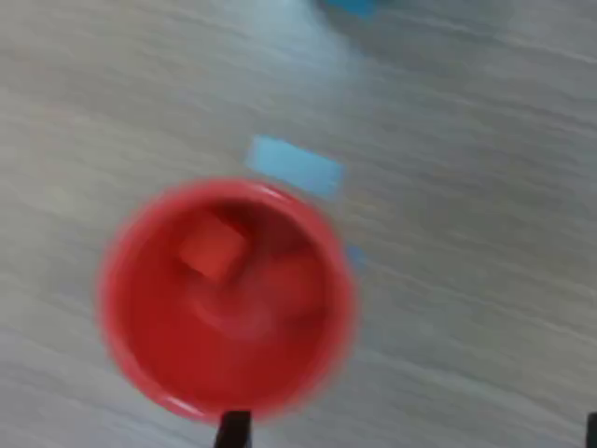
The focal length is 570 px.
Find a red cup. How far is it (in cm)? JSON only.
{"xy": [227, 303], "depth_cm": 27.9}
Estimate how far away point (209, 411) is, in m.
0.213
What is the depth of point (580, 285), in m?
0.264
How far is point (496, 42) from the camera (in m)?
0.252
